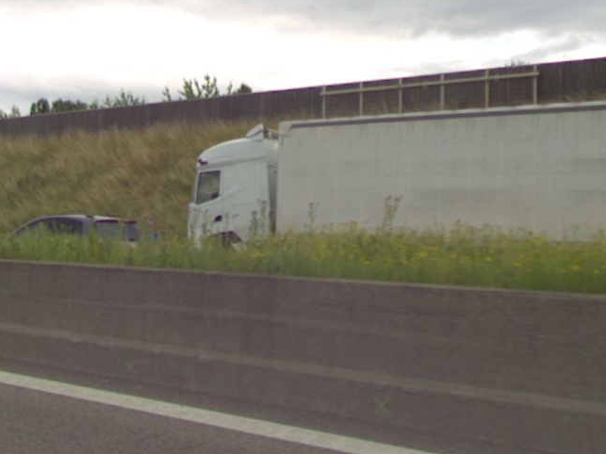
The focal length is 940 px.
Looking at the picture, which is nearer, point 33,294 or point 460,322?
point 460,322

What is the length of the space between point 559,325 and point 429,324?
0.83 meters

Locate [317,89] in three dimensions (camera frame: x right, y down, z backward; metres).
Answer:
(0.62, -6.48, -45.68)

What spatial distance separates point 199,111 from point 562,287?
1759 inches

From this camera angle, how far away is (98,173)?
48.3 metres

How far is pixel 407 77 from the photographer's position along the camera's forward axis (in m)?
42.8

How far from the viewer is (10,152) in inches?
2221

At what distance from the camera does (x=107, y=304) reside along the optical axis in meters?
8.10

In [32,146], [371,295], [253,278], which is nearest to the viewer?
[371,295]

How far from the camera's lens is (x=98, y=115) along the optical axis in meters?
54.5

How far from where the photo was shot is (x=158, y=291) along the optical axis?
25.4ft

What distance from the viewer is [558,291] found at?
599 cm

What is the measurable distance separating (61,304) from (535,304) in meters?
4.40

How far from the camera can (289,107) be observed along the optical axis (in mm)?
46517

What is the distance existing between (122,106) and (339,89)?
23.3 metres

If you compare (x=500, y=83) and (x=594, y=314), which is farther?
(x=500, y=83)

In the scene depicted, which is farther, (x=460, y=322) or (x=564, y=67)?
(x=564, y=67)

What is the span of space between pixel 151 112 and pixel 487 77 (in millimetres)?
19995

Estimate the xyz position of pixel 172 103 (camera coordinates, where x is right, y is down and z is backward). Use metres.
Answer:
(-7.22, -6.63, -51.13)

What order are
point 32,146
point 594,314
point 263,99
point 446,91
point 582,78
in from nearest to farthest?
point 594,314 < point 582,78 < point 446,91 < point 263,99 < point 32,146

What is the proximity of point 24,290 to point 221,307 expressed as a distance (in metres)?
2.50

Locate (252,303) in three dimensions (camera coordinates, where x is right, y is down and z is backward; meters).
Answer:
(-0.40, 0.56, -7.12)

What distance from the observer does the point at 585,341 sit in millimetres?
5755
